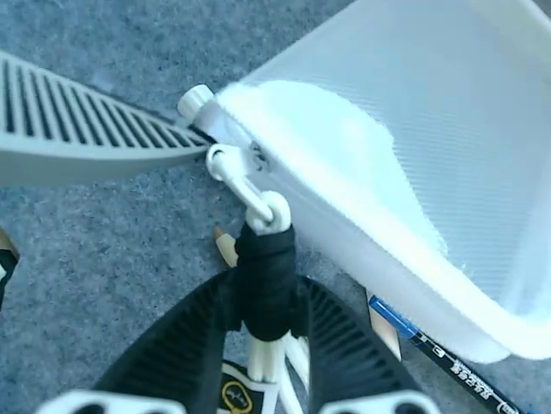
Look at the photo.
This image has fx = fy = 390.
Query: farther from camera: point x=69, y=125 than the pencil near x=225, y=247?
Result: No
Query: I'd like the distance from the camera to point x=120, y=283. (in centimeters)
Result: 19.9 centimetres
Query: Need depth of point x=84, y=173 from the camera. (in centimeters)
Result: 9.1 centimetres
Query: Camera-to-point x=19, y=99 range, in centimeters?
Result: 8.5 centimetres
Query: Which sits further from the lens, point x=35, y=216 or point x=311, y=312?
Result: Point x=35, y=216
Query: Checking: how far is point x=336, y=332 from the pencil near x=225, y=247, in centimeters?
Result: 11.0 centimetres
